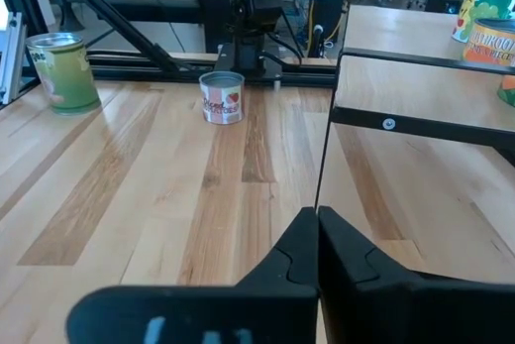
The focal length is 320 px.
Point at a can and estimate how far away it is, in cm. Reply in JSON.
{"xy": [55, 48], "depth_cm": 42.0}
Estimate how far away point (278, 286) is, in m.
0.056
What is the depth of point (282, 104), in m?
0.539
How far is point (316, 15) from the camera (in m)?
1.354
